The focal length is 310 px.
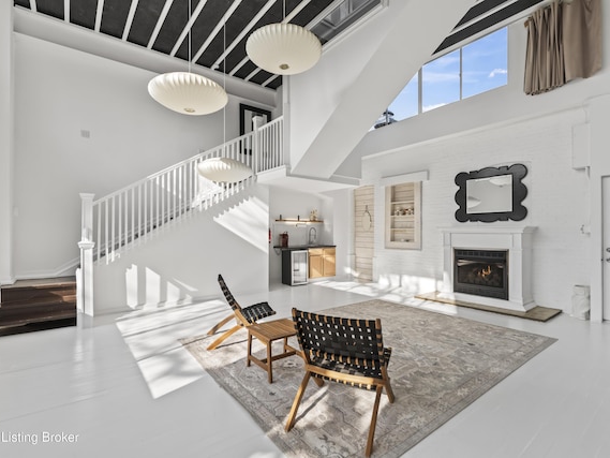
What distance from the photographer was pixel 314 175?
20.8ft

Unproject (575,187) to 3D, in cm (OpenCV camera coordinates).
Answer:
(447, -69, 525)

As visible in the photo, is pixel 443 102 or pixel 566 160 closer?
pixel 566 160

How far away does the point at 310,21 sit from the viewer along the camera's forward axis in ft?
19.1

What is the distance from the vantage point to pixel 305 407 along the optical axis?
8.16 feet

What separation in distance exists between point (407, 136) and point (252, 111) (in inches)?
164

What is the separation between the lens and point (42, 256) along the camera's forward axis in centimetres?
561

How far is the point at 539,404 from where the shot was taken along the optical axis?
8.34ft

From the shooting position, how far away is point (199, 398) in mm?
2598

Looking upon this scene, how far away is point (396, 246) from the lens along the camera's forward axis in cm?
783

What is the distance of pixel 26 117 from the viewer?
557cm

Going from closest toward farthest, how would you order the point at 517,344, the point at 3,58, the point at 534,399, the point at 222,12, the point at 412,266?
the point at 534,399 < the point at 517,344 < the point at 3,58 < the point at 222,12 < the point at 412,266

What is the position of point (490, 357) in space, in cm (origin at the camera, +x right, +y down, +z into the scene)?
(204, 142, 347)

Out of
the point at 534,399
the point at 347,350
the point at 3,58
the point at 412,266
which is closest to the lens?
the point at 347,350

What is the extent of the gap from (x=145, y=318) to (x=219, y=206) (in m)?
2.50

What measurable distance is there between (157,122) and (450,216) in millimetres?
6809

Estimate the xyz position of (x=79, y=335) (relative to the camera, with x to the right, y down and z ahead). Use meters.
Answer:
(-3.00, 1.41, 4.13)

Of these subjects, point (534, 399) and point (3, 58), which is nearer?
point (534, 399)

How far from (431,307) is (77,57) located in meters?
8.30

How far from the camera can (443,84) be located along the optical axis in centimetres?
656

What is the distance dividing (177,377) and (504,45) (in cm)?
738

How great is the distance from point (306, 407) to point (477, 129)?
5902 mm

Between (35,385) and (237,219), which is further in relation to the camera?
(237,219)
